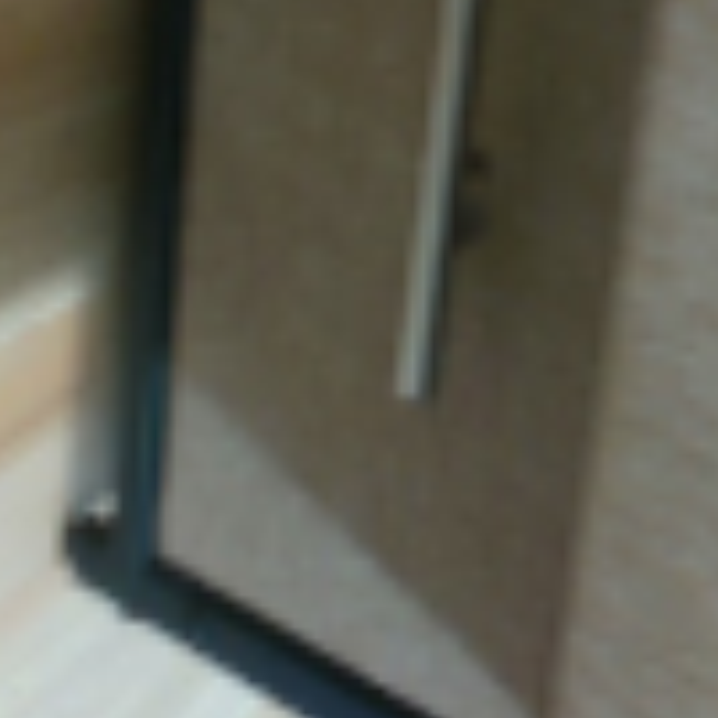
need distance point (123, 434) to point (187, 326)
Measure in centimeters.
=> 3.9 centimeters.
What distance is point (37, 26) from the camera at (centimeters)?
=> 42.6 centimeters.
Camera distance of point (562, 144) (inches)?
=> 16.1 inches.
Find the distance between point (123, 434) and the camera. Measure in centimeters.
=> 48.6 centimeters.
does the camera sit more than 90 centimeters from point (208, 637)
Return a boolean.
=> False
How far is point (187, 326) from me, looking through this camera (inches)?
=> 18.8 inches.
